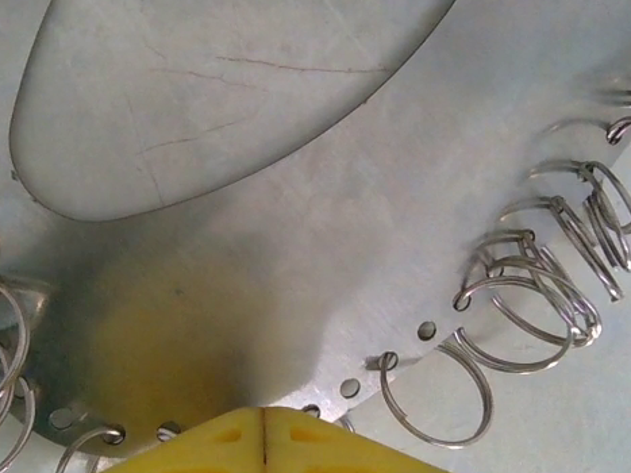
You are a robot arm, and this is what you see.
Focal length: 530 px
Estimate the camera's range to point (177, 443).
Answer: Looks like 7.4 cm.
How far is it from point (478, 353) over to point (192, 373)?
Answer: Just about 6.4 cm.
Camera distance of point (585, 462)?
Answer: About 14.1 cm.
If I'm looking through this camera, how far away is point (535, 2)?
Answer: Roughly 10.9 cm.
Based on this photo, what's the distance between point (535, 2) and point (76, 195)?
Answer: They're about 9.5 cm apart.
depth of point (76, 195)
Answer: It's about 8.5 cm away.
